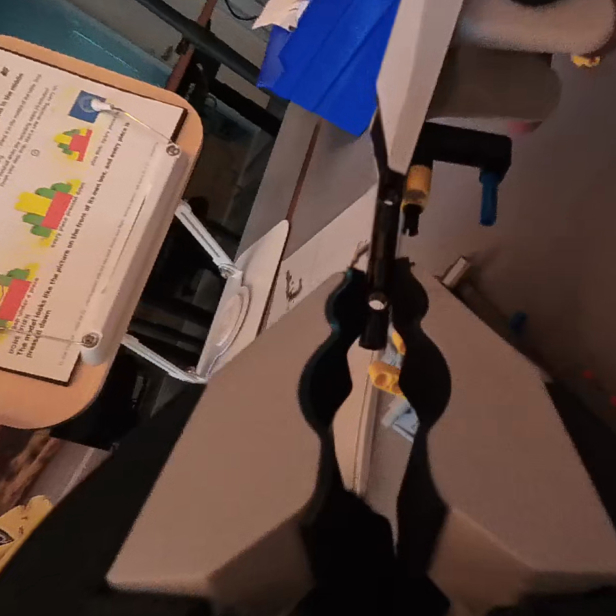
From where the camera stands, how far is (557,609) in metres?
0.056

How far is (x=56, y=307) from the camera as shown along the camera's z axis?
464 millimetres

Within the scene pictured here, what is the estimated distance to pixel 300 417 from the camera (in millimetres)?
88

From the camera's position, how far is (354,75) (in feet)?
1.506

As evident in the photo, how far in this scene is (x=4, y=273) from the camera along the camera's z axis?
47.3 cm

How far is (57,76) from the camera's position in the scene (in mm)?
546

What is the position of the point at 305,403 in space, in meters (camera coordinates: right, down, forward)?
(0.001, 0.017, 0.092)

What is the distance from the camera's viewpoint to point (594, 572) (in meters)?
0.059

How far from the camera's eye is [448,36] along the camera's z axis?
0.447 ft

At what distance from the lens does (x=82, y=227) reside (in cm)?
49.1
